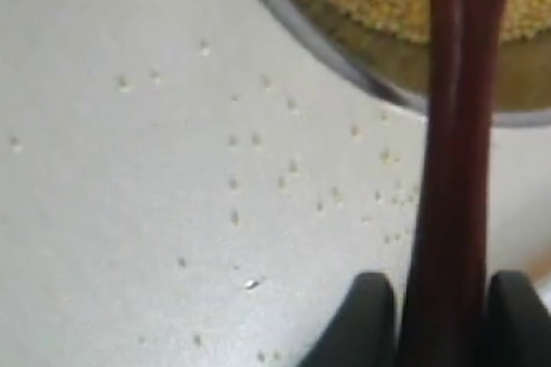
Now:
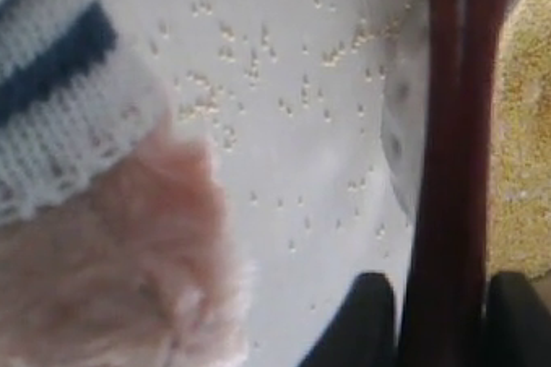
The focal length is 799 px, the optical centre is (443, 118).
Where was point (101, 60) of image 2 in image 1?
out of view
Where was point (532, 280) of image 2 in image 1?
[508, 44]
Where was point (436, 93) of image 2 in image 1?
moved
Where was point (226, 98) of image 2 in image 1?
out of view
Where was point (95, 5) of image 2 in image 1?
out of view
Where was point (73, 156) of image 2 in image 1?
out of view
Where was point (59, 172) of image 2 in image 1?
out of view
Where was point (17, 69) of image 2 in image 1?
out of view
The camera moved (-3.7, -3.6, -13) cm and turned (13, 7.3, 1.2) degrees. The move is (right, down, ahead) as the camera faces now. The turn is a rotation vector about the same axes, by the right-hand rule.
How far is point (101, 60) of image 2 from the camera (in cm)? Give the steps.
Match in image 1: out of view, so can't triangulate
Depth ≈ 12.3 cm
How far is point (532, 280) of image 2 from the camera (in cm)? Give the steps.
Match in image 1: (508, 44)
Lens distortion: small
Without the rotation = (508, 44) rotated by (-13, -7.3, -1.2) degrees = (406, 226)
Disparity in x = 406 - 532 = -126 px
Pixels from centre = 406 - 443 = -37 px
Depth = (focal length × move right - pixels from centre × move ahead) / disparity = (799 × (-3.7) - (-37) × (-13)) / (-126) = (-2956.3 - 481) / (-126) = -3437.3 / (-126) = 27.3 cm
